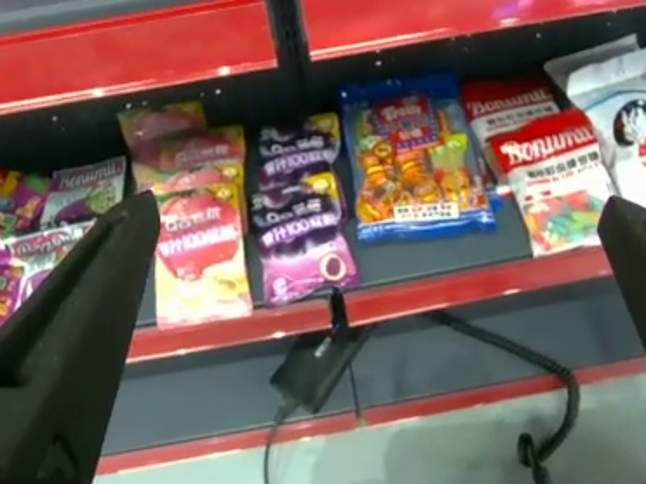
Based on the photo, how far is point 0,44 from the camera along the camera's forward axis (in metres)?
0.31

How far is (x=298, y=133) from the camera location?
759 millimetres

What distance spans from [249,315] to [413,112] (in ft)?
1.08

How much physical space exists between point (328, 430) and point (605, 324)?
0.53 m

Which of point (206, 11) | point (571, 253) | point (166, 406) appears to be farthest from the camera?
point (166, 406)

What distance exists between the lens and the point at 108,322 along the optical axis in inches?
3.91

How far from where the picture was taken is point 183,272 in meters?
0.68

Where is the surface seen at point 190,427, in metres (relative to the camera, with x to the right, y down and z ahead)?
(-0.226, 0.318, 0.983)

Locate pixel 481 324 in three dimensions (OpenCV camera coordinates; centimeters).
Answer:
(28.8, 15.2, 103.5)

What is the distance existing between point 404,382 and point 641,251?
933 mm

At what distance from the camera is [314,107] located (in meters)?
0.79

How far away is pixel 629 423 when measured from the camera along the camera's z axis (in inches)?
39.66

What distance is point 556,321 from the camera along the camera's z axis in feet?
3.38

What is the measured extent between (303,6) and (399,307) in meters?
0.44

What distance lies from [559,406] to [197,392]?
25.51 inches

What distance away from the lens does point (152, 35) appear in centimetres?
31.4

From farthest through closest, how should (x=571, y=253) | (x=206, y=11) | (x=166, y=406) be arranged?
(x=166, y=406), (x=571, y=253), (x=206, y=11)

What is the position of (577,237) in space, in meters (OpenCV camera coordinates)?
(0.298, -0.004, 0.663)

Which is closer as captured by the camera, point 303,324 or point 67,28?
point 67,28

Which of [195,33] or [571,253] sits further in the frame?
[571,253]

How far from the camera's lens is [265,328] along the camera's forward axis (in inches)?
26.91

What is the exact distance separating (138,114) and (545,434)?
33.66 inches
